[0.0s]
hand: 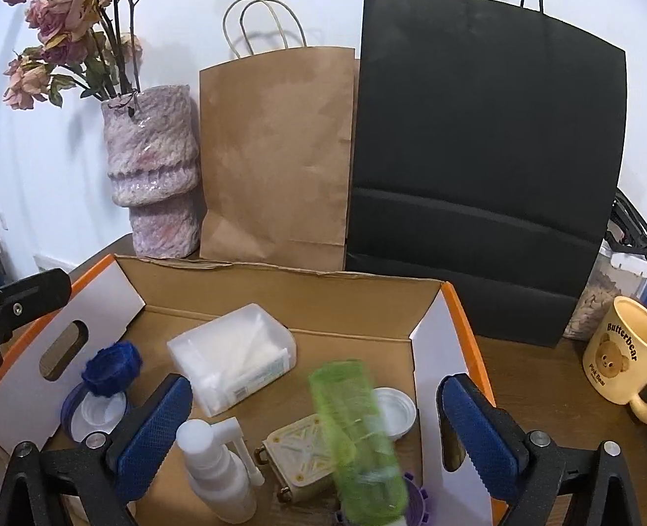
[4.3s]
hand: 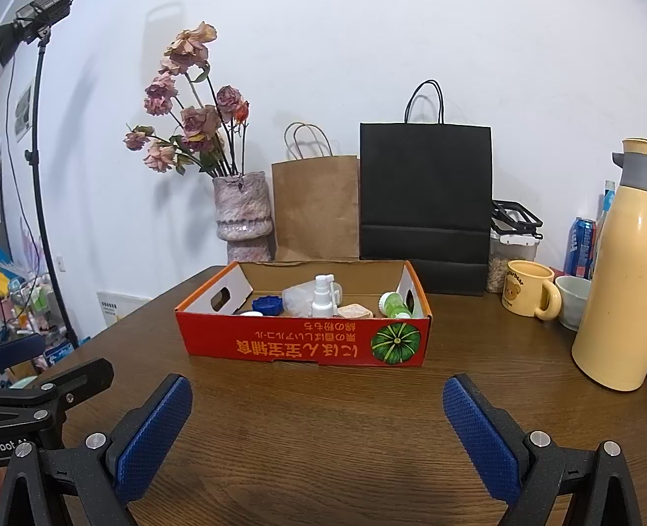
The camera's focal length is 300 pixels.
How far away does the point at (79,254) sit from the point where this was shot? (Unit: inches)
Roughly 41.6 inches
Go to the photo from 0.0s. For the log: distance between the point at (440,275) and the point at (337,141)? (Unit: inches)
Roughly 6.4 inches
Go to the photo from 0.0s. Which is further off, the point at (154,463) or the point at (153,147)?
The point at (153,147)
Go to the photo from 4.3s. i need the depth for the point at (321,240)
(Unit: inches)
Roughly 25.1 inches
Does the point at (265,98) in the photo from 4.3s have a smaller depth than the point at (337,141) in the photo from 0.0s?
No
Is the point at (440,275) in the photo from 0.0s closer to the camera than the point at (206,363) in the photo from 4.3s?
Yes
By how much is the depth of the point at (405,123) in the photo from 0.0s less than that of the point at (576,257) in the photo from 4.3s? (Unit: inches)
11.1 inches
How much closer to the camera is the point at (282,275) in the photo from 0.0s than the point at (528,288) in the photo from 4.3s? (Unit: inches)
7.0 inches
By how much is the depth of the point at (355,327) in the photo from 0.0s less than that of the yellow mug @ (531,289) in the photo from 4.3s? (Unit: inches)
6.3 inches
